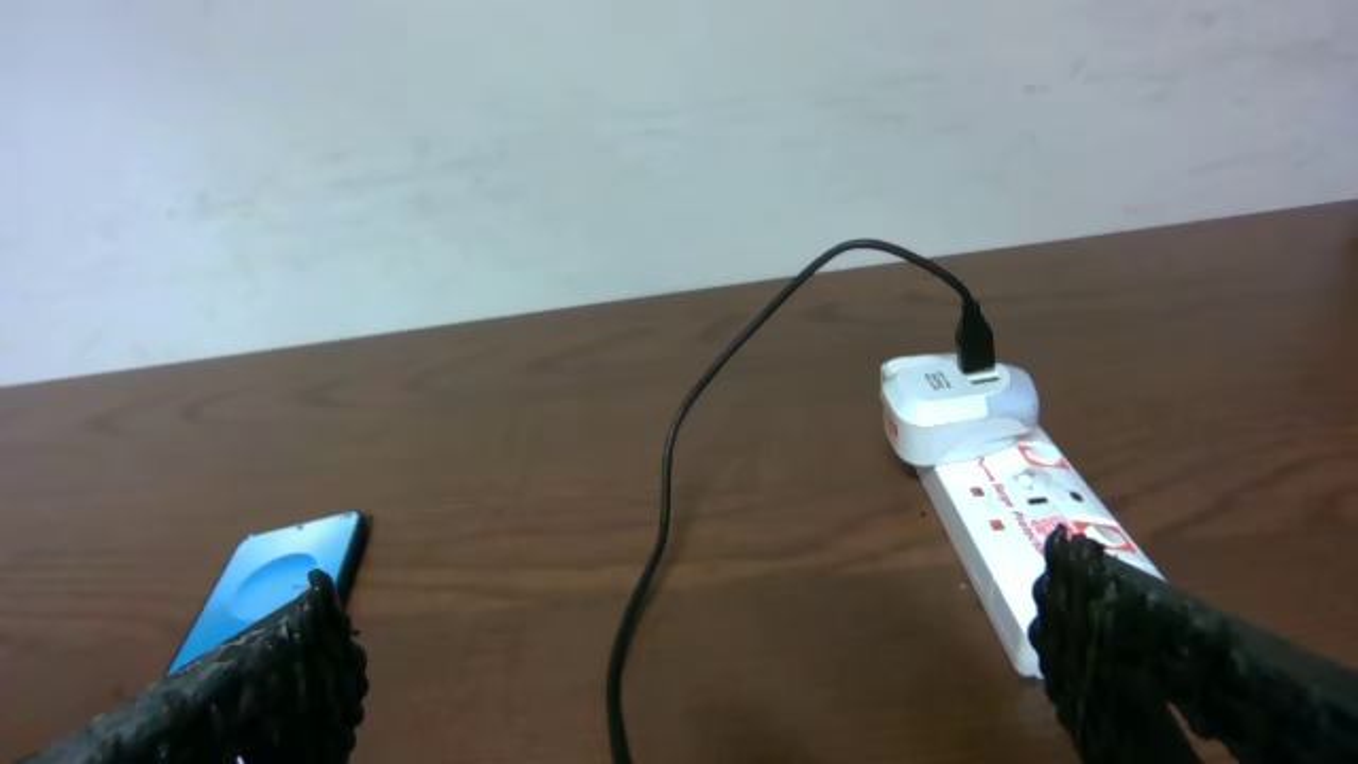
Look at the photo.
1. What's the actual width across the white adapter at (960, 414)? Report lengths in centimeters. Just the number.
6.9
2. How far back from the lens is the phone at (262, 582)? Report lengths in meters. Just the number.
0.361
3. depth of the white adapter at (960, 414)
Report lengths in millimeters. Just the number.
320
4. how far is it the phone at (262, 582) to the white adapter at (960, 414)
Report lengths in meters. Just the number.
0.365
